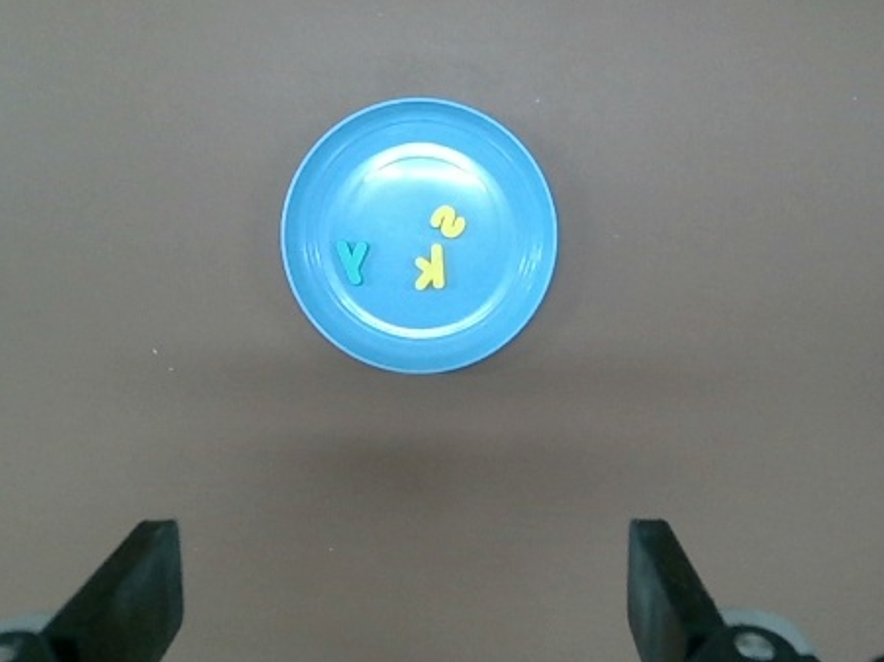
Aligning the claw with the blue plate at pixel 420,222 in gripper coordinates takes 16 mm left and 47 mm up.
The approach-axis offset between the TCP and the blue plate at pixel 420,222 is 402 mm.
